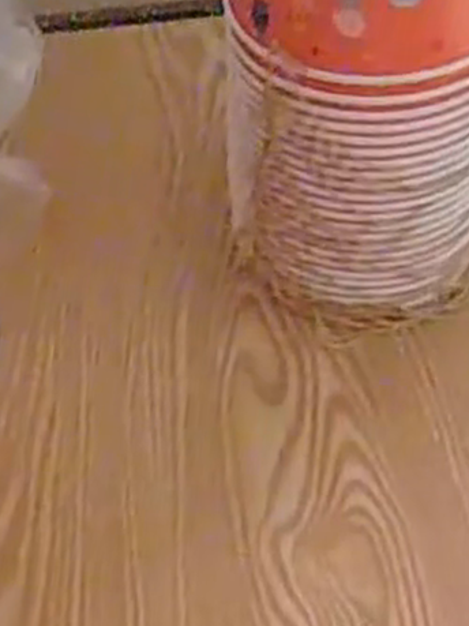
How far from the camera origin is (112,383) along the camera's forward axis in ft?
2.06

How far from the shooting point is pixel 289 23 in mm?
531

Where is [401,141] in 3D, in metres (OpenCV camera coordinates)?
(0.088, -0.090, 0.564)

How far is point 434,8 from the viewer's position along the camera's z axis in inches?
20.30

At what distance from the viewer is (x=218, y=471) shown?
0.59 meters

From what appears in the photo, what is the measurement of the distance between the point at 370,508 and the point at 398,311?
14.0 centimetres

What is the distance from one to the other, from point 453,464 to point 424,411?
0.125 ft

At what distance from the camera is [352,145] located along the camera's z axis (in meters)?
0.56

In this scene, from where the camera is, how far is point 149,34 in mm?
851

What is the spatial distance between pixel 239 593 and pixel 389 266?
0.708ft

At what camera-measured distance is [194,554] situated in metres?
0.55

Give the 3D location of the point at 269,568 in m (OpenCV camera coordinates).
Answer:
(0.018, 0.133, 0.550)

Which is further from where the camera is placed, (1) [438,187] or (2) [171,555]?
(1) [438,187]

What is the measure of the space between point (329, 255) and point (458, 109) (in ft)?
0.37

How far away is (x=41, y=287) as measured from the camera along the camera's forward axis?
2.209 ft

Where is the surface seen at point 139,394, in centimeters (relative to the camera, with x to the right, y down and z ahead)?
(-5.6, 4.9, 62.4)

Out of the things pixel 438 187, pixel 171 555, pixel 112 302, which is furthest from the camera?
pixel 112 302

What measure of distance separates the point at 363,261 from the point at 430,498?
14.3 centimetres

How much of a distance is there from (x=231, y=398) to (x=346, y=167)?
0.15 metres

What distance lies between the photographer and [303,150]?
0.58m

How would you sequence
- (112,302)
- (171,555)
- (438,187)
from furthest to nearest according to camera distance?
(112,302) > (438,187) > (171,555)

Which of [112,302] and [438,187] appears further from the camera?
[112,302]
